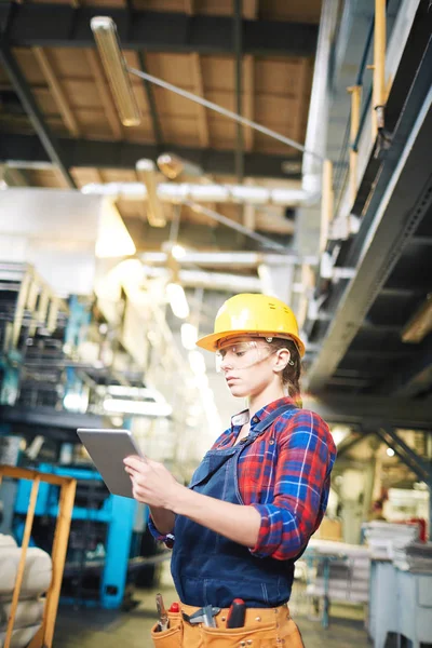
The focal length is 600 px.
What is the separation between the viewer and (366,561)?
9.32m

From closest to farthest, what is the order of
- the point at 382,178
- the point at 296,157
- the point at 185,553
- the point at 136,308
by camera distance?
the point at 185,553, the point at 382,178, the point at 136,308, the point at 296,157

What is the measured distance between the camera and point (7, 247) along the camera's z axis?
7906 millimetres

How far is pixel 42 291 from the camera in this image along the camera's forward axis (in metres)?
6.43

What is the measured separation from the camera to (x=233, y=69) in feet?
33.4

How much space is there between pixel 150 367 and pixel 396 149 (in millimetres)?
6924

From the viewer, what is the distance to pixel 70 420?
7.38 m

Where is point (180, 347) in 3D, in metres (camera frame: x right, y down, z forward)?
(-1.17, 0.77, 20.05)

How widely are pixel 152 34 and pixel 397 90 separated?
7083mm

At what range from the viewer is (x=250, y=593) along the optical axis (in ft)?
5.37

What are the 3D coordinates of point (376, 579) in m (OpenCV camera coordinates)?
(2.01, 3.20, 7.54)

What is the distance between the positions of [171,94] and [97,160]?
8.00 ft

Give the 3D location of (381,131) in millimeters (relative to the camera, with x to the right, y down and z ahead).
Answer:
(855, -994, 3109)

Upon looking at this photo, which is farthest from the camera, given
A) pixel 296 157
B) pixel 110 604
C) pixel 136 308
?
pixel 296 157

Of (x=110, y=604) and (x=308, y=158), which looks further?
(x=308, y=158)

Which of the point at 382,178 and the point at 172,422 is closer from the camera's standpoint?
the point at 382,178

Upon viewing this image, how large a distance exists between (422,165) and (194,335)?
10707 millimetres

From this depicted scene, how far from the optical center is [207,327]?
63.2 ft

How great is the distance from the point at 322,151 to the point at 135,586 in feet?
24.2

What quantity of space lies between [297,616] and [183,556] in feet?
26.7

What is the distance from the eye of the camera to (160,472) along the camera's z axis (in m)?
1.52

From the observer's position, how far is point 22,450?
763cm

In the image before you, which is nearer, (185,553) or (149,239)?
(185,553)
